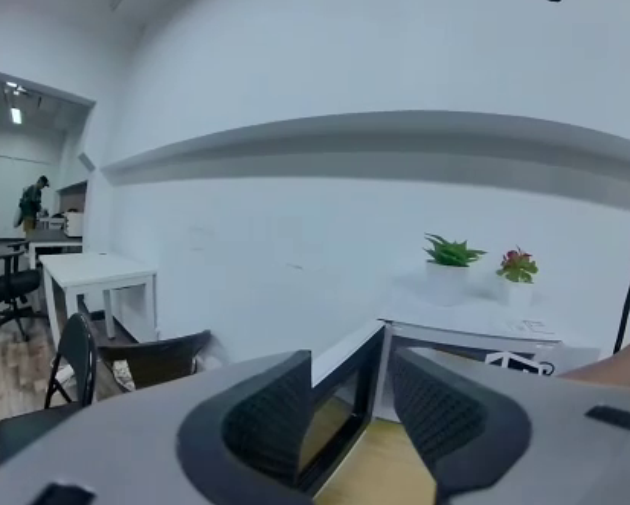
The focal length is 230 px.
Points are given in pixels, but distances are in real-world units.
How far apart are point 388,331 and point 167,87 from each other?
1689 millimetres

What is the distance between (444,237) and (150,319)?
1770 millimetres

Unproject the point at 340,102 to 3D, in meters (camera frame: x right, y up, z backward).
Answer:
(0.065, 0.441, -0.599)

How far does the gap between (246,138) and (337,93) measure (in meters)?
0.470

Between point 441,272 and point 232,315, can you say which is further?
point 232,315

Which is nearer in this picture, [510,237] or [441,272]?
[441,272]

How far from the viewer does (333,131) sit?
0.752m

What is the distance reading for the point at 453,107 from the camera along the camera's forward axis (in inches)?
17.80

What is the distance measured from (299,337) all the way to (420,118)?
2.847 feet

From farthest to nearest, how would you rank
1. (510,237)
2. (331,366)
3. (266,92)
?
(266,92) → (510,237) → (331,366)

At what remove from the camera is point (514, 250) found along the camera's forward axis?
0.488 meters

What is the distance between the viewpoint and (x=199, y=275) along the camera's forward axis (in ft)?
3.835

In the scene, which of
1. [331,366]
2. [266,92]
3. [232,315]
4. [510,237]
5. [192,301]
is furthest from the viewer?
[192,301]

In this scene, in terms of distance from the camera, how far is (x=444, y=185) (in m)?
0.621

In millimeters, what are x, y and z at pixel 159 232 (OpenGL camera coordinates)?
(-998, 116, -1370)

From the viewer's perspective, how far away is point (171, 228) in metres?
1.293

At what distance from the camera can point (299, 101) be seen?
666mm

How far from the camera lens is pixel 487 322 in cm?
38.0

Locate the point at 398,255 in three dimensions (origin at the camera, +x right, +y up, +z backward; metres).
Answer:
(0.266, -0.011, -0.700)

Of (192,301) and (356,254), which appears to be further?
(192,301)

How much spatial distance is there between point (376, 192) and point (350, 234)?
166 mm

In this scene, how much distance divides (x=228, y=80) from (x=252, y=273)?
0.846m

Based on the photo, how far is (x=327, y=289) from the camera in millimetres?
824
